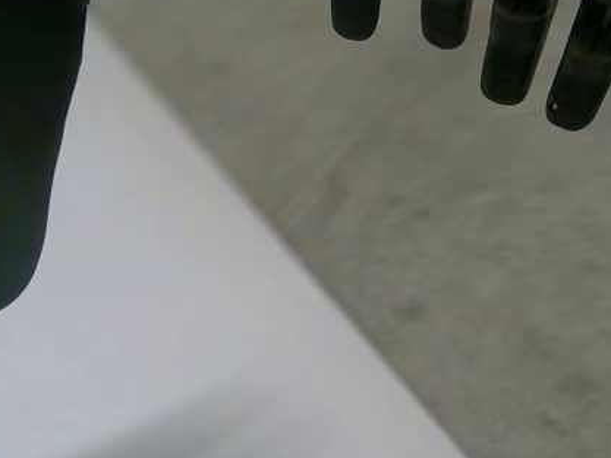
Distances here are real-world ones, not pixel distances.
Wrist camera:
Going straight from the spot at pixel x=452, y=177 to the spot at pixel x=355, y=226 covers 137 millimeters.
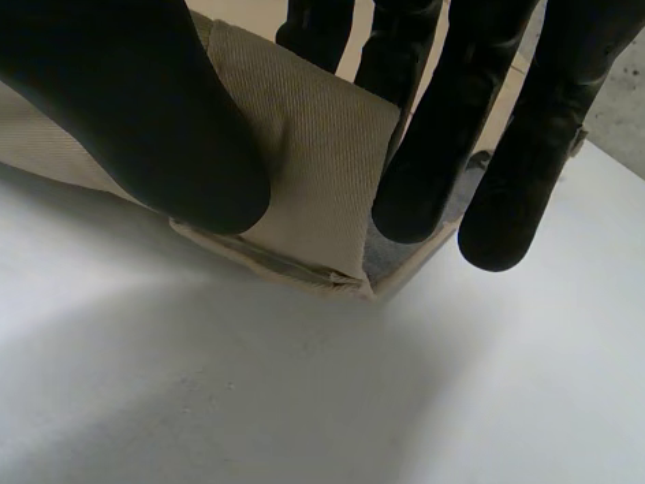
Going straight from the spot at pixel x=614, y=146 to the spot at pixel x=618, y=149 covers 5 millimeters.
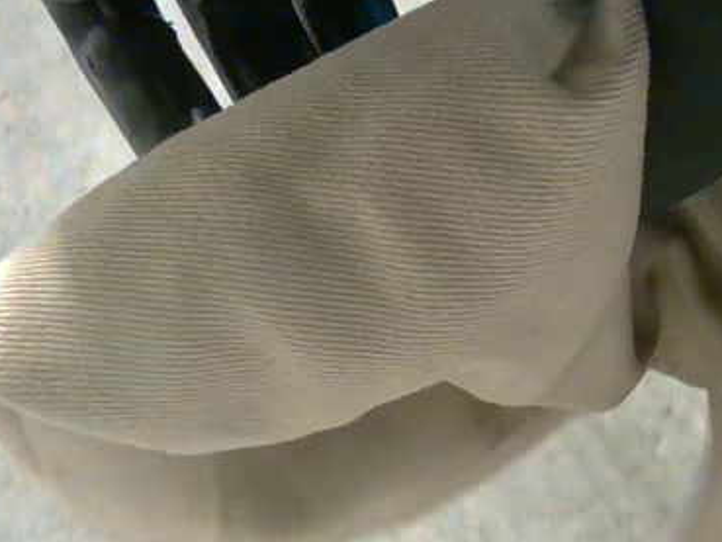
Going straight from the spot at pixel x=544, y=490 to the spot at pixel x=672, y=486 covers 104 millimeters.
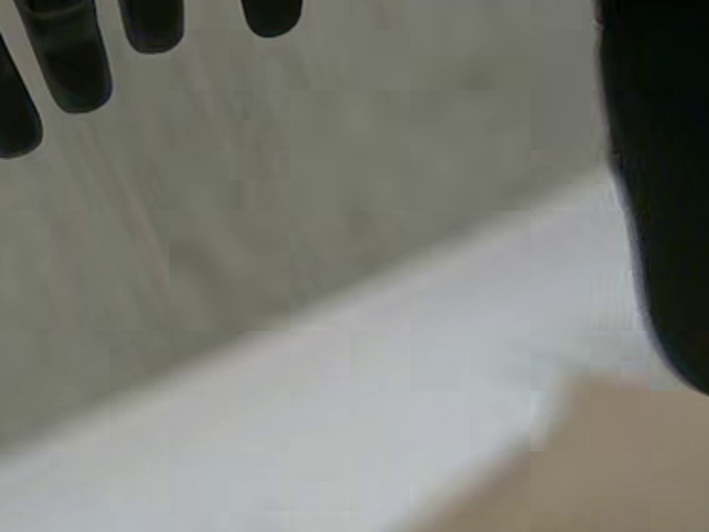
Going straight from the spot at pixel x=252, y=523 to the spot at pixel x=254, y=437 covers 99 millimeters.
